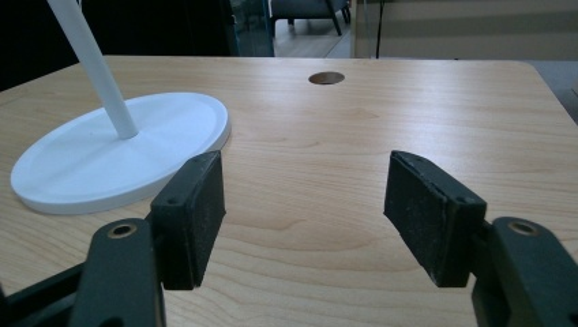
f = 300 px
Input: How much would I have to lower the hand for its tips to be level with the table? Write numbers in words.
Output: eight centimetres
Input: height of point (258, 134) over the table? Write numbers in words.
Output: zero centimetres
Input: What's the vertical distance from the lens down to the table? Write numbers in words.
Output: fifteen centimetres
